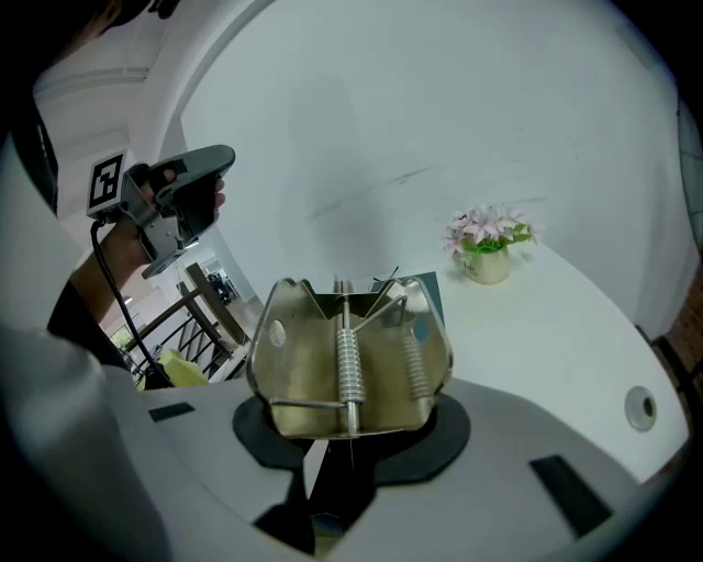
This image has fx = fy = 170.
- Estimate depth: point column 458, row 234. Give it in cm.
- 30.9 cm.
- How far away does point column 324, row 226 sit from the point where this was shot (cm)?
- 59.2 cm.
- Which of point column 413, row 154 and point column 371, row 211 is at the greater distance from the camera?
- Point column 371, row 211.
- In this photo, does point column 342, row 133 lie less than 60 cm from the point the shot was taken from? (Y/N)
- Y.
- what depth is point column 487, row 349 at
Give it in cm.
- 21.9 cm.
